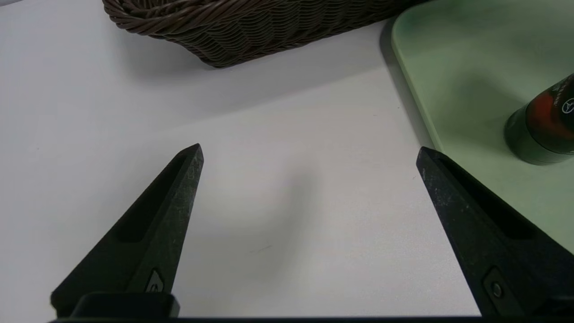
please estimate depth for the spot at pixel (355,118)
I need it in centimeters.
That's 24.6 cm.
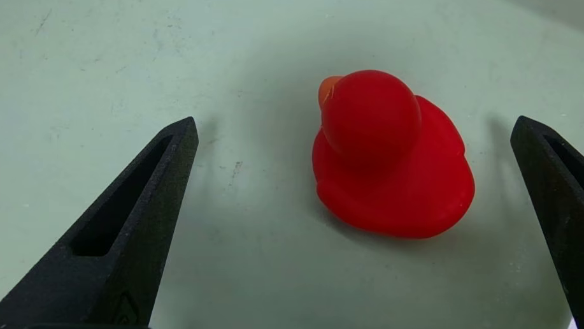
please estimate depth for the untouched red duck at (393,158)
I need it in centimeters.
That's 11.0 cm.
